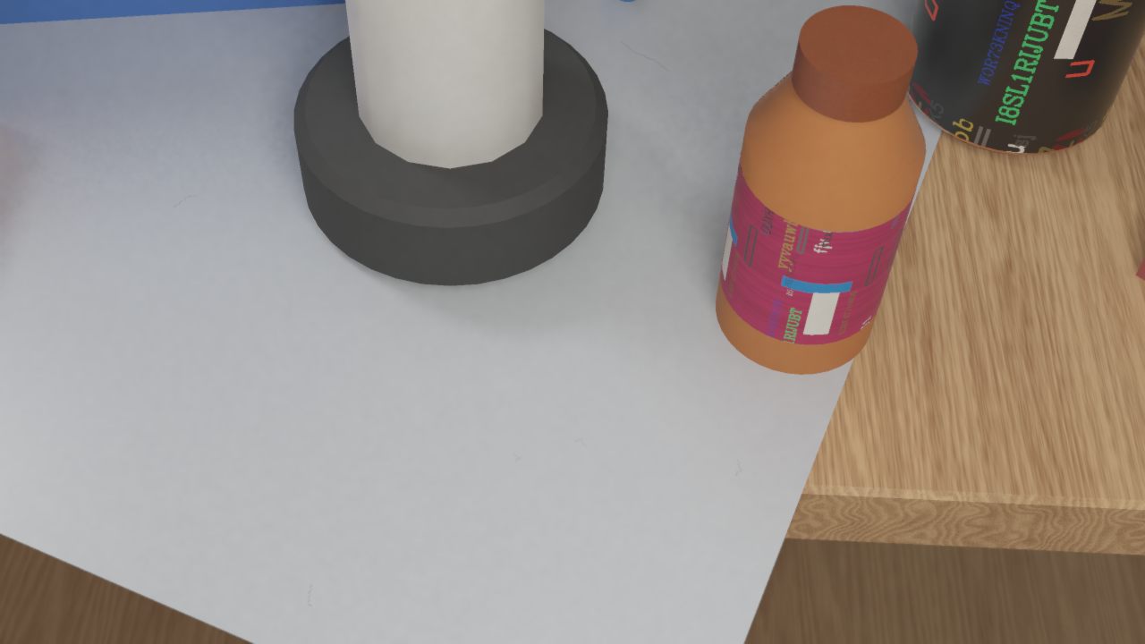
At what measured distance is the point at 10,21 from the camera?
523 millimetres

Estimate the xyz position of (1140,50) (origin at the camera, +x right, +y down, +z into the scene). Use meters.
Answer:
(0.210, -0.100, 0.534)

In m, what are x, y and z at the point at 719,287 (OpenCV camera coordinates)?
(0.045, -0.011, 0.442)

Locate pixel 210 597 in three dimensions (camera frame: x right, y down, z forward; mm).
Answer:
(-96, 73, 385)

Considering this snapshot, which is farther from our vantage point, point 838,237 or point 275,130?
point 275,130

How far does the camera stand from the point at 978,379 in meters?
0.438

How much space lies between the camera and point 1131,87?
1.710 ft

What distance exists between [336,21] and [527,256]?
0.464 ft

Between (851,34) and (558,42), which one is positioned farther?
(558,42)

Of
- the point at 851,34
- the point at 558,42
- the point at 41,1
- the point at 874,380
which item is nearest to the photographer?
the point at 851,34

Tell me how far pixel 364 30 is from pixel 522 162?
0.064 meters

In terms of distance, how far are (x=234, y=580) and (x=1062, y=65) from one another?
0.978 ft

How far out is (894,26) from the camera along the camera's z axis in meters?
0.371

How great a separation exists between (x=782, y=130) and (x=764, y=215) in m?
0.026

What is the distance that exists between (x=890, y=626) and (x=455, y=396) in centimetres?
92.8

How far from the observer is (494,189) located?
1.418ft

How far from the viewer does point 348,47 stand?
46.9 cm

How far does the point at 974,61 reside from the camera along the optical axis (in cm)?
47.0

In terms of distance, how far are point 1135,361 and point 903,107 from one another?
0.130 meters

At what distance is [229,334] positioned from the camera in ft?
1.442

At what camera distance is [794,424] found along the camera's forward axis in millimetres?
425

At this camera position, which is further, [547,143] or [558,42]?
[558,42]

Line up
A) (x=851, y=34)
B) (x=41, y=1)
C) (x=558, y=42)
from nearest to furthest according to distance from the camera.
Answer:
(x=851, y=34)
(x=558, y=42)
(x=41, y=1)
